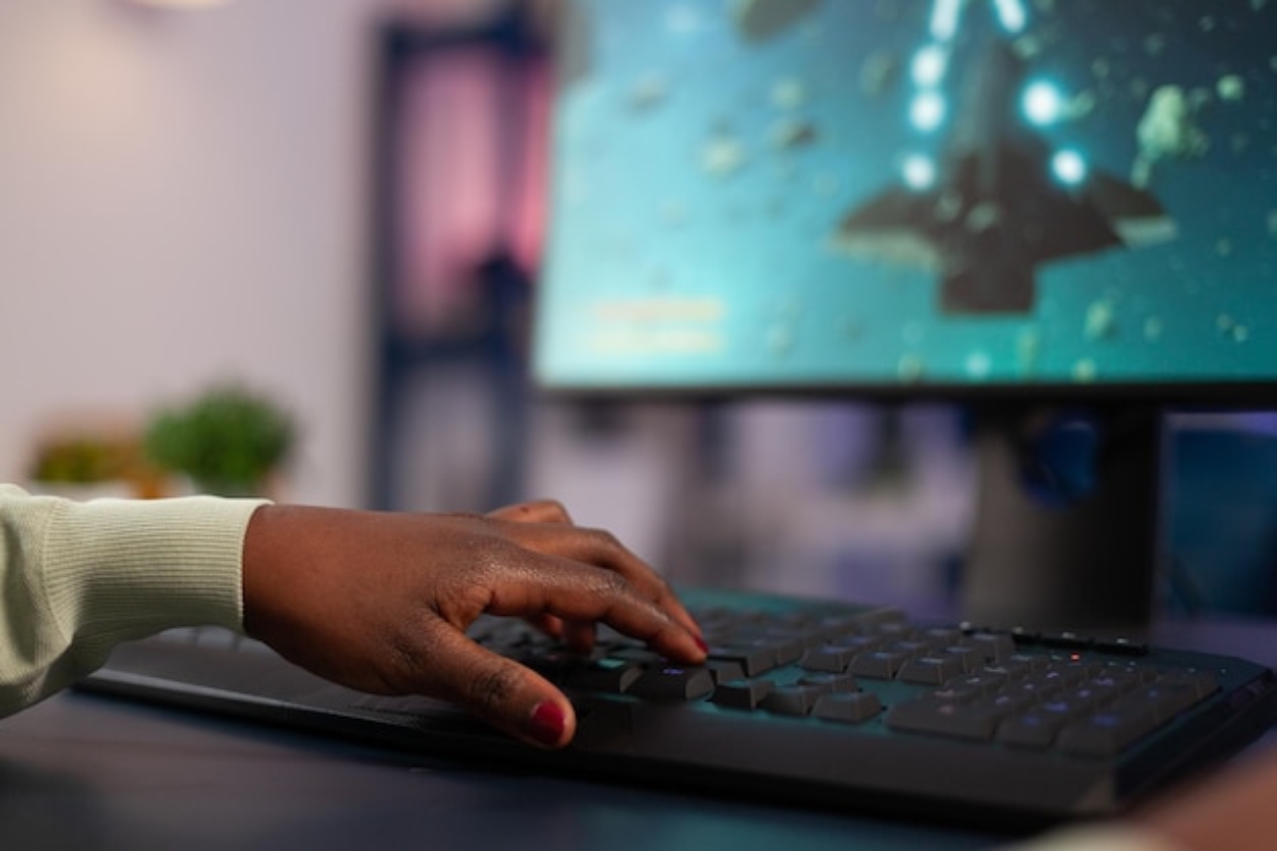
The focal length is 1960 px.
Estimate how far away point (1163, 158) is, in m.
1.25
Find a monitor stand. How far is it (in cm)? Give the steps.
Location: (1067, 519)
Edge pixels: (1047, 629), (1086, 411)
Span in the image = √((1086 - 1047)² + (629 - 411)²) = 221 px
True span ≈ 15.2 cm
Distance from the camera = focal length · true span / span in the image = 1960 · 15.2 / 221 = 134.8 cm
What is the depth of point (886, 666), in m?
0.93
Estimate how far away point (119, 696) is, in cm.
105.5
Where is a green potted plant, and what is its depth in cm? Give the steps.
Location: (223, 441)
Edge pixels: (143, 439), (292, 441)
Span in the image = √((292 - 143)² + (441 - 439)²) = 149 px
True span ≈ 14.5 cm
Distance from the camera = focal length · true span / span in the image = 1960 · 14.5 / 149 = 190.7 cm
